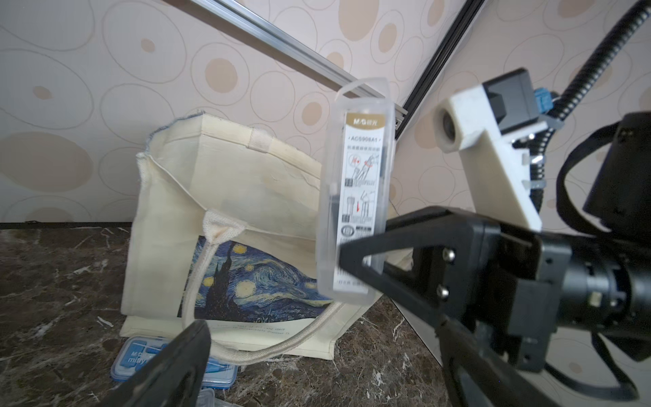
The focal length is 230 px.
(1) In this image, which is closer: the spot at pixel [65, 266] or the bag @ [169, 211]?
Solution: The bag @ [169, 211] is closer.
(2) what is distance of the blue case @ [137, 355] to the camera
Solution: Roughly 31.2 centimetres.
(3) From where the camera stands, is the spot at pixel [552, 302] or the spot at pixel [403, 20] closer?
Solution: Pretty sure it's the spot at pixel [552, 302].
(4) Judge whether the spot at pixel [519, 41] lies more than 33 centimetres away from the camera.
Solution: yes
